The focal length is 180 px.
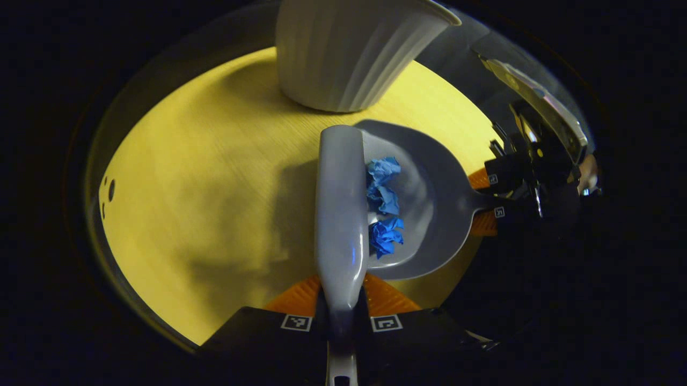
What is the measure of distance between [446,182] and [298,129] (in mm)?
219

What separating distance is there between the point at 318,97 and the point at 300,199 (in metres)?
0.151

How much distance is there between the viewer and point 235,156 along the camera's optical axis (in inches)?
7.19

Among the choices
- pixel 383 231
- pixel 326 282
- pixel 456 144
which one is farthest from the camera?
pixel 456 144

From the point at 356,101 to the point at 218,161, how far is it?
204 mm

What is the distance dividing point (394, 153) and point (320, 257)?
175 mm

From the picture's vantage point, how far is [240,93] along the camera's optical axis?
8.08 inches

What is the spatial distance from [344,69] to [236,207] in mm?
208

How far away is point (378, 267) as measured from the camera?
18.1cm

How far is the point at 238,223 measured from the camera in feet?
0.549

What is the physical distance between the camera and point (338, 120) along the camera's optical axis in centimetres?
22.7

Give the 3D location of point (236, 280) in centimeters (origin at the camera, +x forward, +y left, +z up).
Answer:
(15.3, 12.7, -11.5)

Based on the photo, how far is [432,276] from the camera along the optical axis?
20.0 centimetres

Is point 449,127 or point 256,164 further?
point 449,127

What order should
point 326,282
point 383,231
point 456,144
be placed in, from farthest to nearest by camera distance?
point 456,144 > point 383,231 > point 326,282

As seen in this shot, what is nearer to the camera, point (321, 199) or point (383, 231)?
point (321, 199)

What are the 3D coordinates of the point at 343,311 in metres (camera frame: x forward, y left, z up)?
(0.088, -0.001, -0.084)

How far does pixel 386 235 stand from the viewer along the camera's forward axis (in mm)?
167

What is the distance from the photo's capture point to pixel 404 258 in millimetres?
188

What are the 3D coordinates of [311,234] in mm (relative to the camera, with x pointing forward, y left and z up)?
(186, 36, -48)

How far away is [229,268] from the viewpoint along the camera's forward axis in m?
0.154

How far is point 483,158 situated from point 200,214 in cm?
49.1

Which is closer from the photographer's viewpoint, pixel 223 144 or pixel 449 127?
pixel 223 144
